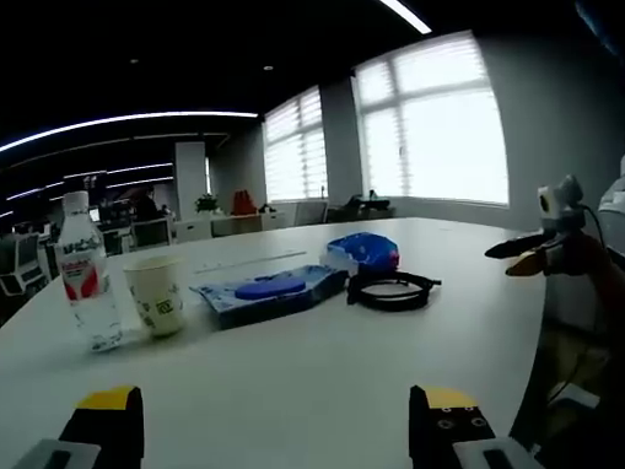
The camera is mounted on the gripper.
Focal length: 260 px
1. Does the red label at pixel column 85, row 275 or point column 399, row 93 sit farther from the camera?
point column 399, row 93
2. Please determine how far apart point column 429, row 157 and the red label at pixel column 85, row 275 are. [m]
2.717
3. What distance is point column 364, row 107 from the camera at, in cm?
295.6
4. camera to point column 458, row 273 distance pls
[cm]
45.8
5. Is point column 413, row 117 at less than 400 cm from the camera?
Yes.
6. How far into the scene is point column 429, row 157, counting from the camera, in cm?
235.1
